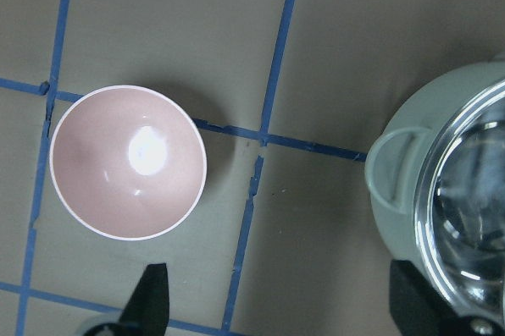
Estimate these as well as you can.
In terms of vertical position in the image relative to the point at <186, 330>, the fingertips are further up.
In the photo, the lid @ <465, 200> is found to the right of the gripper.
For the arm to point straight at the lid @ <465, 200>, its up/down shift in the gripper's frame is 1 in down.
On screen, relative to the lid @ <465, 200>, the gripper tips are lower.
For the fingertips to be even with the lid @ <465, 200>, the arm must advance 8 in.
